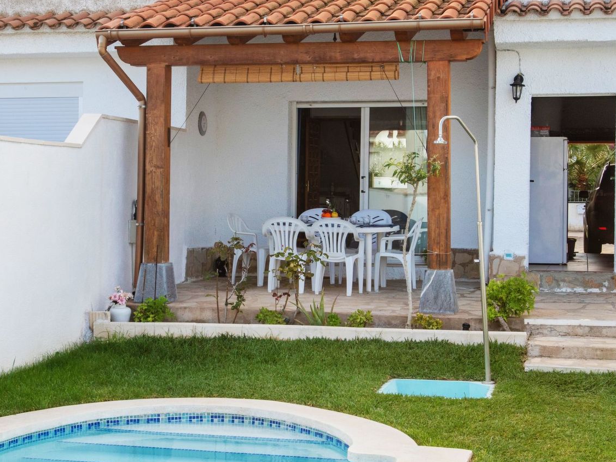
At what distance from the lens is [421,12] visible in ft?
35.9

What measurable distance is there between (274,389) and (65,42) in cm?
701

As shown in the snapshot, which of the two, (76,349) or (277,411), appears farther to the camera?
(76,349)

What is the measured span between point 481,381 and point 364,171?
20.7 feet

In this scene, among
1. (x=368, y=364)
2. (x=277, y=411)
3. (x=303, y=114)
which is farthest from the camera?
(x=303, y=114)

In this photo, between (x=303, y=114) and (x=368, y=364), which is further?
(x=303, y=114)

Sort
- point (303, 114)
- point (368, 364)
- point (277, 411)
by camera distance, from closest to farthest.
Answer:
point (277, 411), point (368, 364), point (303, 114)

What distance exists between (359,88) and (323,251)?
3.41 metres

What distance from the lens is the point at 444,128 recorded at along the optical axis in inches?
456

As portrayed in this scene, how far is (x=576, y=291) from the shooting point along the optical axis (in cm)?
1289

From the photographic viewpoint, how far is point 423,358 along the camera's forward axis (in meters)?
9.95

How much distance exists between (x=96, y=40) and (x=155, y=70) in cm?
194

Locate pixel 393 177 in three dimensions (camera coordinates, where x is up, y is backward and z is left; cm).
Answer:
(80, -1483, -129)

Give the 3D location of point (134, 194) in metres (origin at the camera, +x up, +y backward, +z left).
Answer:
(0.48, -12.67, 2.26)

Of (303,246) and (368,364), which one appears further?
(303,246)

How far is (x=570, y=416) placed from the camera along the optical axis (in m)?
7.89

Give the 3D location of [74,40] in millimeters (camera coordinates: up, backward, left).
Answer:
(2671, -13643, 3281)

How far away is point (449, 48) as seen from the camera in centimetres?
1103

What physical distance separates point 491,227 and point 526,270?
0.83 meters

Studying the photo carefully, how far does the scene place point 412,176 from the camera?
11.9 m

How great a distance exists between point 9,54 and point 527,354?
8521 mm

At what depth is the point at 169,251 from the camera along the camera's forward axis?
12.8m

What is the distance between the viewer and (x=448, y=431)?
741 centimetres
